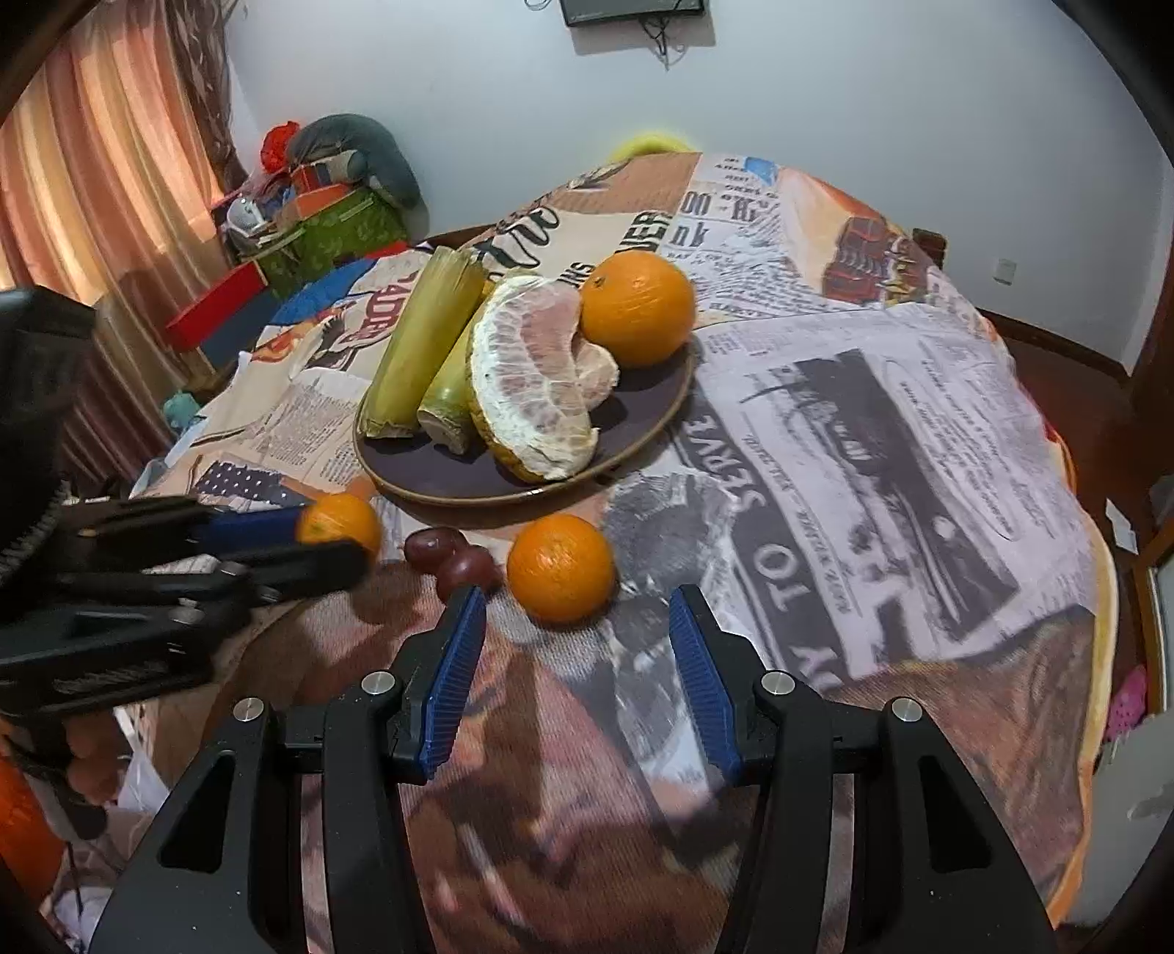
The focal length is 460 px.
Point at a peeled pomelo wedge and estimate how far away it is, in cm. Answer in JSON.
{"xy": [527, 405], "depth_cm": 18.5}
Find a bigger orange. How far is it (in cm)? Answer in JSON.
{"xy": [560, 568], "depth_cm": 14.4}
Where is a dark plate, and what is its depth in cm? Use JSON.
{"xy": [413, 468], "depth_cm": 21.9}
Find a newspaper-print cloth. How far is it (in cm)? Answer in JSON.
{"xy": [858, 485], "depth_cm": 17.2}
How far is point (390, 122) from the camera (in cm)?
116.2
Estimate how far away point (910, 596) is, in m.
0.141
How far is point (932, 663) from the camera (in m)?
0.125
